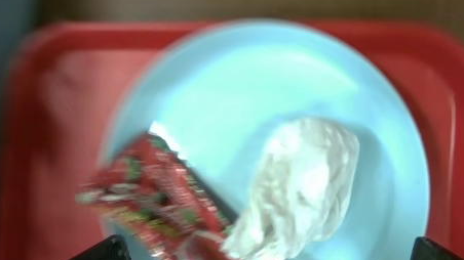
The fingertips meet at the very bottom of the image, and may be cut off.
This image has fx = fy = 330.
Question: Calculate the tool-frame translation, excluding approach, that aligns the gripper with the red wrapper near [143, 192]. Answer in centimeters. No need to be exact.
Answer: 8 cm to the left; 5 cm down

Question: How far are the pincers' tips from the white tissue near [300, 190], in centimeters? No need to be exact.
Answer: 9 cm

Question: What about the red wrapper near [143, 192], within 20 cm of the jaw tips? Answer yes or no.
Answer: yes

